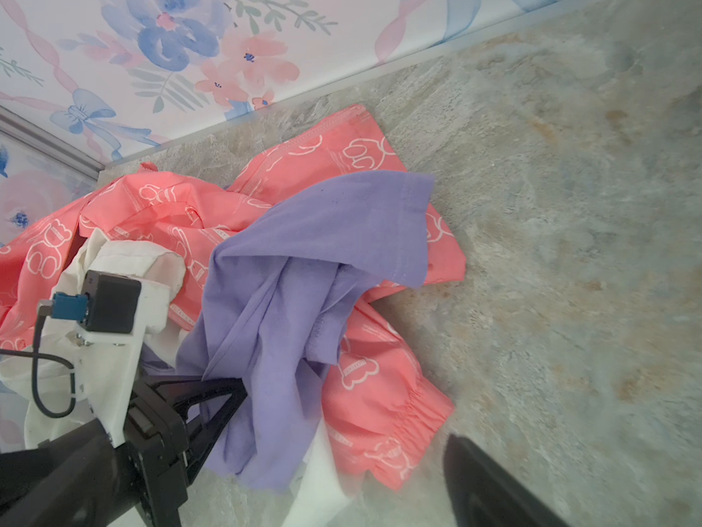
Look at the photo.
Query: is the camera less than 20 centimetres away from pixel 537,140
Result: no
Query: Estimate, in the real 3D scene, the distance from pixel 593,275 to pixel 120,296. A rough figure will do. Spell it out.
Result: thirty-one centimetres
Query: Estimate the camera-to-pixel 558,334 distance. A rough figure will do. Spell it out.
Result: twenty-seven centimetres
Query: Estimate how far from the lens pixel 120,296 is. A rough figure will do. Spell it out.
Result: seventeen centimetres
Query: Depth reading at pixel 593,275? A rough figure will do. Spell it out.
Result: twenty-seven centimetres
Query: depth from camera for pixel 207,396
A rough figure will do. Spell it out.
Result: twenty-two centimetres
